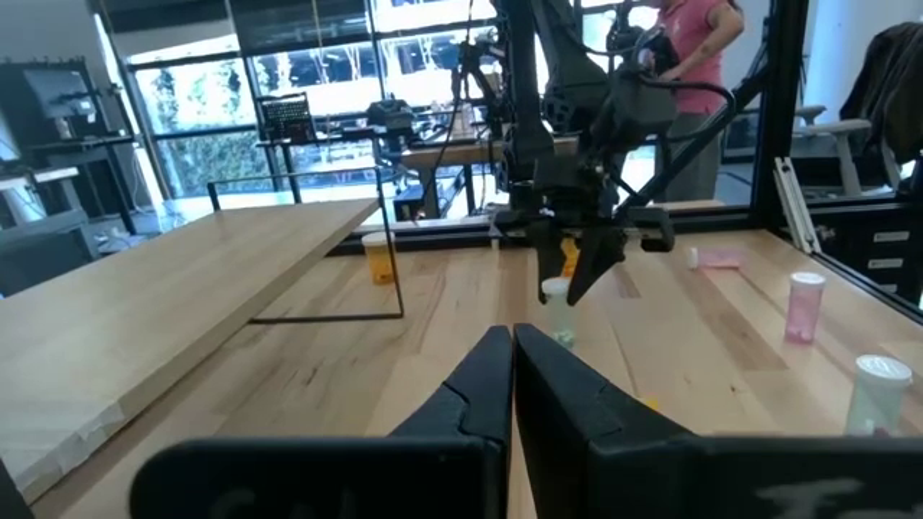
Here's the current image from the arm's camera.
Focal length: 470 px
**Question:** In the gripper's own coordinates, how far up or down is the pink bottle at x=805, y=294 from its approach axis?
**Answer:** The up/down move of the end effector in its own frame that lines it up with the pink bottle at x=805, y=294 is 111 millimeters down.

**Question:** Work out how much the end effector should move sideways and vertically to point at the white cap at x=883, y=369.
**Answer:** Adjust 249 millimeters to the right and 105 millimeters down.

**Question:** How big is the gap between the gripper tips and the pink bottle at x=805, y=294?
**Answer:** Approximately 420 millimeters.

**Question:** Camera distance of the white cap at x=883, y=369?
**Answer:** 288 millimeters from the camera.

